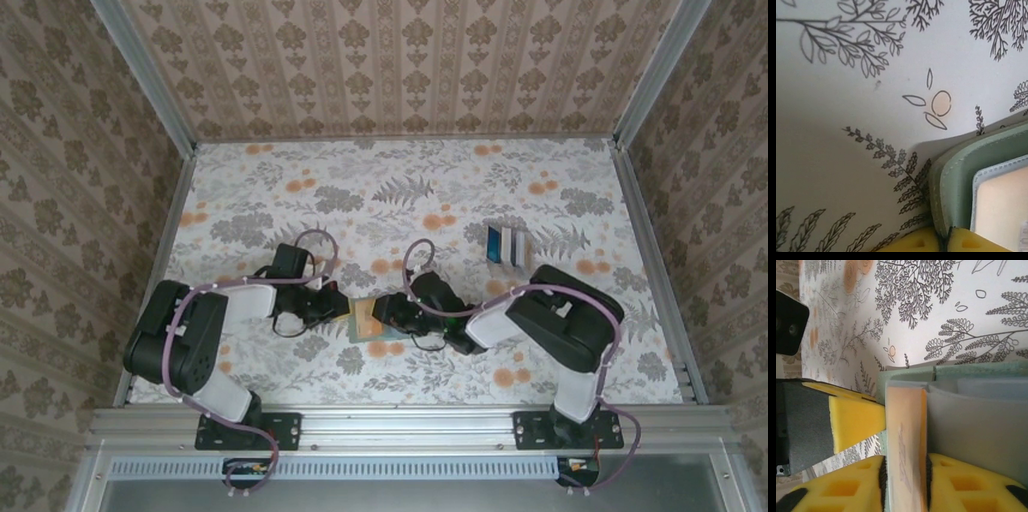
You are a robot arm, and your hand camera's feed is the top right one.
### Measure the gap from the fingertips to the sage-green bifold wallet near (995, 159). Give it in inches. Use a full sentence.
Measured at the fingertips, my distance to the sage-green bifold wallet near (995, 159) is 1.3 in.

